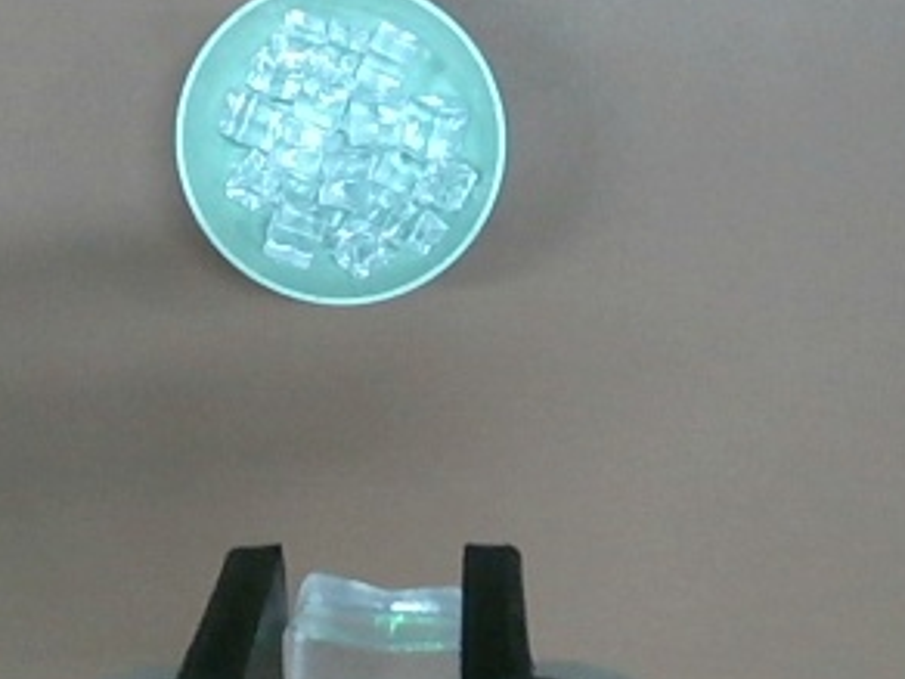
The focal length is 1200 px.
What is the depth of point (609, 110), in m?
0.538
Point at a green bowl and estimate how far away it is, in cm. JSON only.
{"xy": [206, 193], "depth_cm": 50.3}
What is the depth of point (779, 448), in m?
0.556
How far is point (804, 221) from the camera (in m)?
0.543
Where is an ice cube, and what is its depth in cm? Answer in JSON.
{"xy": [370, 674], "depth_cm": 15.6}
